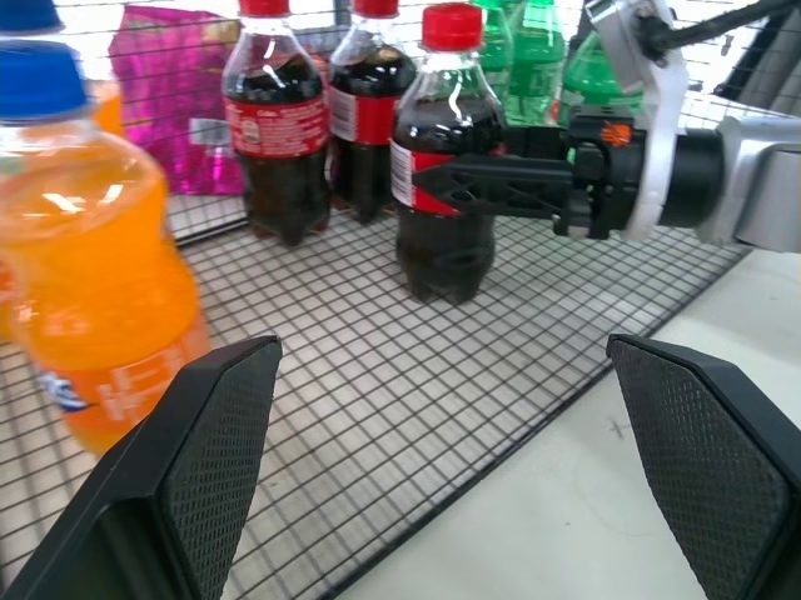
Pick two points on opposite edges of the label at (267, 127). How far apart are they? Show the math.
True size: about 5.9 cm
Edge pixels: (231, 129), (329, 126)
Apparent size = sqrt((329 - 231)^2 + (129 - 126)^2) = 98 px
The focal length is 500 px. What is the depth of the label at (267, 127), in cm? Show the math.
Depth = focal length * true size / apparent size = 500 * 5.9 / 98 = 30.1 cm
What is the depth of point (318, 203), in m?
0.34
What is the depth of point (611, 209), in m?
0.23
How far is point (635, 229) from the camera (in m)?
0.23
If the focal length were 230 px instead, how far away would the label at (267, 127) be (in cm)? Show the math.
Depth = focal length * true size / apparent size = 230 * 5.9 / 98 = 13.8 cm
